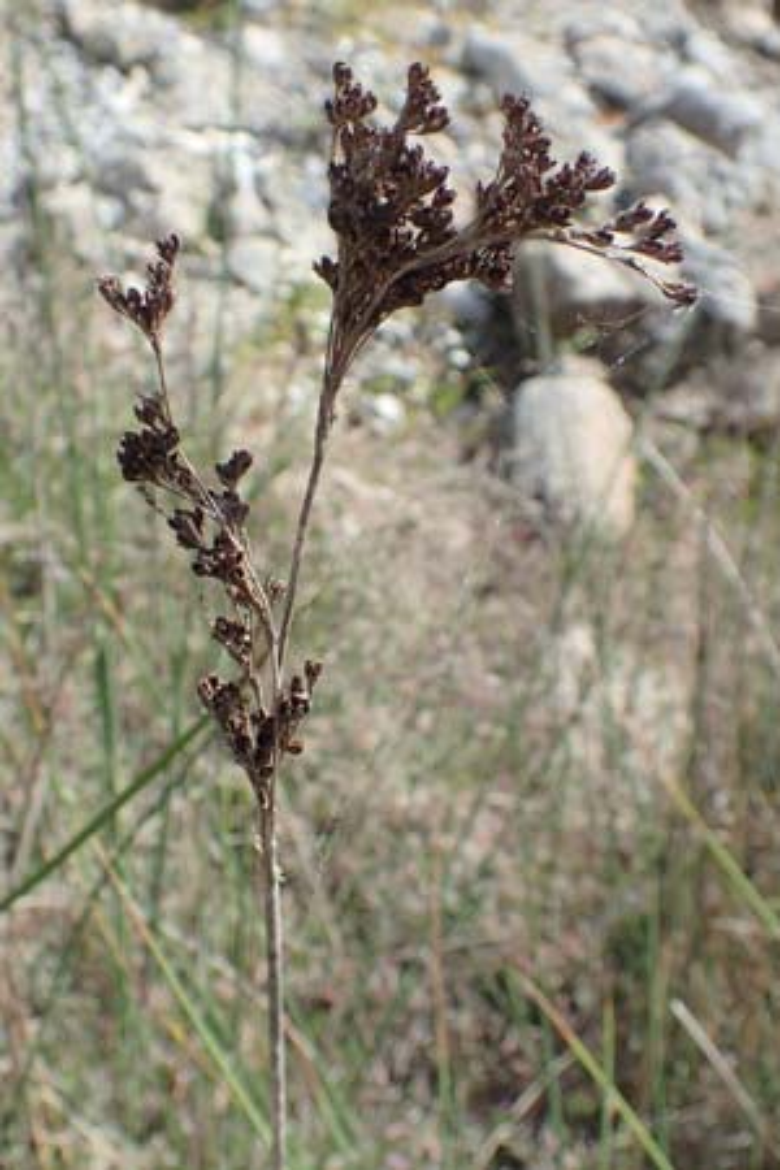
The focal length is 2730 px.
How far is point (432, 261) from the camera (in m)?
0.358
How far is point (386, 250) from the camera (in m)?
0.352
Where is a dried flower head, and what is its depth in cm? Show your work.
Pixel: (425, 198)
Endpoints: (331, 204), (672, 219)
Size in pixels = sqrt((672 - 331)**2 + (219 - 204)**2) = 341 px
Actual size ~ 4.5 cm
Depth = focal length * actual size / size in pixels = 2730 * 4.5 / 341 = 36.0 cm
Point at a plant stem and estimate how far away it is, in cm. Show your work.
Pixel: (308, 508)
Endpoints: (279, 661), (331, 375)
Size in pixels = sqrt((331 - 279)**2 + (661 - 375)**2) = 291 px
Actual size ~ 3.8 cm
Depth = focal length * actual size / size in pixels = 2730 * 3.8 / 291 = 35.6 cm
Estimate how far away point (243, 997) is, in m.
0.775
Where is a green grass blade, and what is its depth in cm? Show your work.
Pixel: (191, 1007)
Endpoints: (100, 851), (269, 1142)
Size in pixels = sqrt((269 - 100)**2 + (1142 - 851)**2) = 337 px
Actual size ~ 7.0 cm
Depth = focal length * actual size / size in pixels = 2730 * 7.0 / 337 = 56.7 cm
